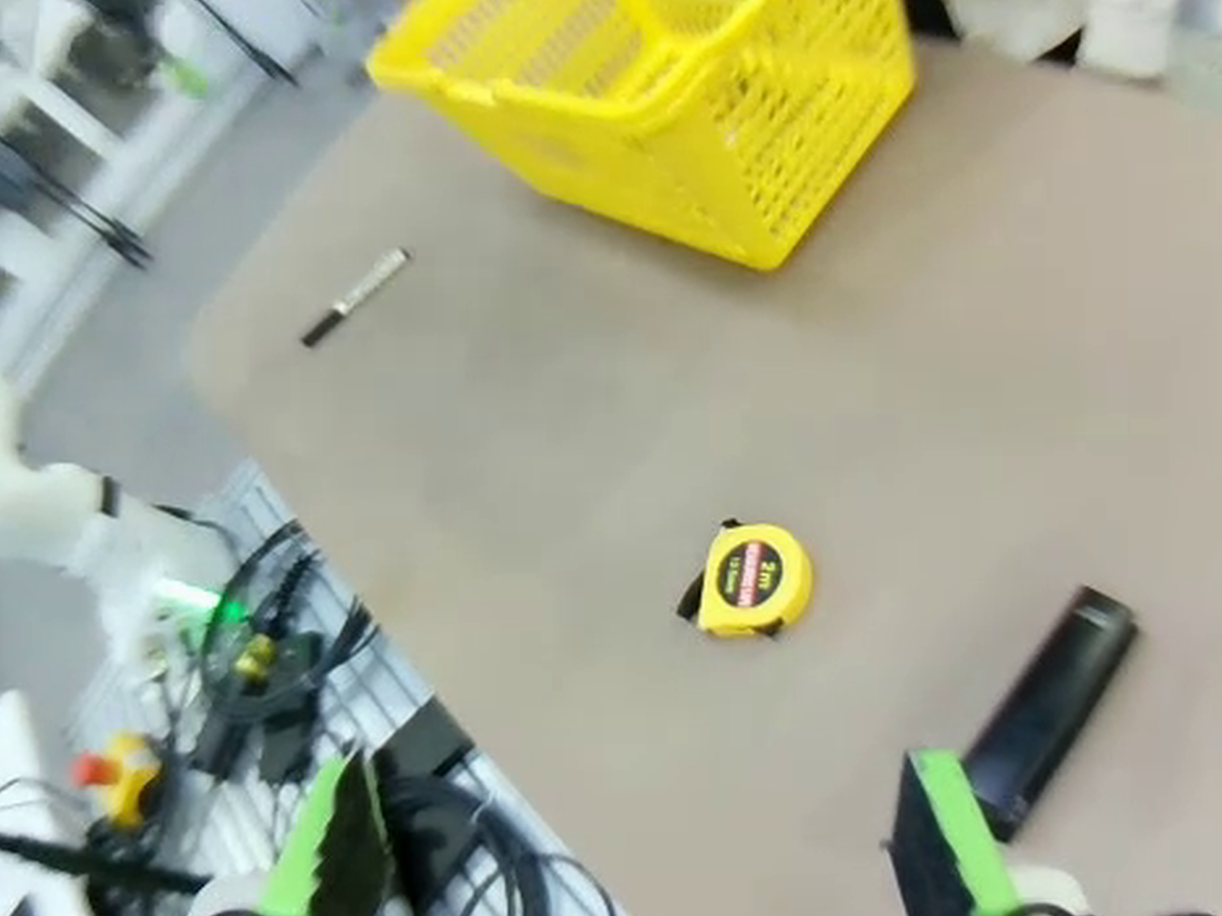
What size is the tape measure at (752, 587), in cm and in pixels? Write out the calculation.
Real size: about 6.3 cm
Opposite edges: (728, 634), (783, 529)
Apparent size = sqrt((783 - 728)^2 + (634 - 529)^2) = 119 px
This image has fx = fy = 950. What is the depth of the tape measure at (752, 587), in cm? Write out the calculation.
Depth = focal length * real size / apparent size = 950 * 6.3 / 119 = 50.3 cm
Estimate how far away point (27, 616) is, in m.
3.091
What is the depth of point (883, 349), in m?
0.550
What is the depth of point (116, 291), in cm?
394.1
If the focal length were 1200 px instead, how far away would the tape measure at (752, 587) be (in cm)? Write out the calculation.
Depth = focal length * real size / apparent size = 1200 * 6.3 / 119 = 63.5 cm
